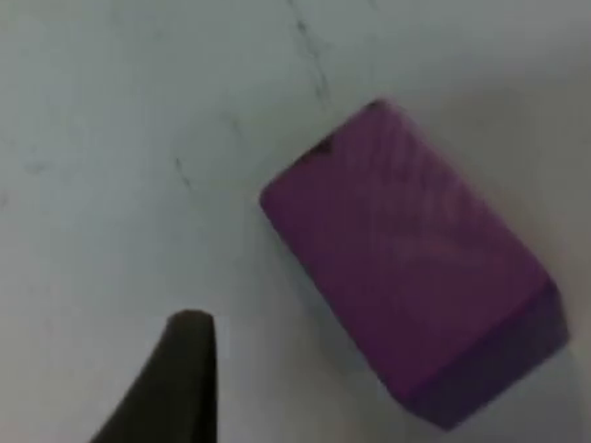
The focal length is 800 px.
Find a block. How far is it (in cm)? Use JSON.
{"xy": [414, 259], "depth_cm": 12.7}
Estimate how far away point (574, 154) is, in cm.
14.8
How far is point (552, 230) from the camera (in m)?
0.150
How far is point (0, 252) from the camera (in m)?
0.142
